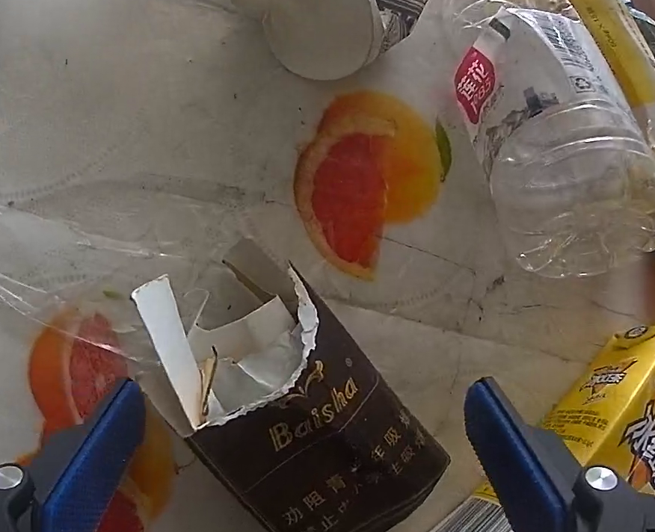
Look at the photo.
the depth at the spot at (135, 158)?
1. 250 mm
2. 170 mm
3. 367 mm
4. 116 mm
4. 116 mm
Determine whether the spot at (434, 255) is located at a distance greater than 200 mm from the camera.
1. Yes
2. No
2. No
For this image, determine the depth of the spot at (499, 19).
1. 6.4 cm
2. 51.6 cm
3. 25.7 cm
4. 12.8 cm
4. 12.8 cm
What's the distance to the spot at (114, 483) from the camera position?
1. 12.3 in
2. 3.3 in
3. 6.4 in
2. 3.3 in
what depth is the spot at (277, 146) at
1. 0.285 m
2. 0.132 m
2. 0.132 m
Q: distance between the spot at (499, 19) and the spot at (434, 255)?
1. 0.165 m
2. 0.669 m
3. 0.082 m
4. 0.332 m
3. 0.082 m
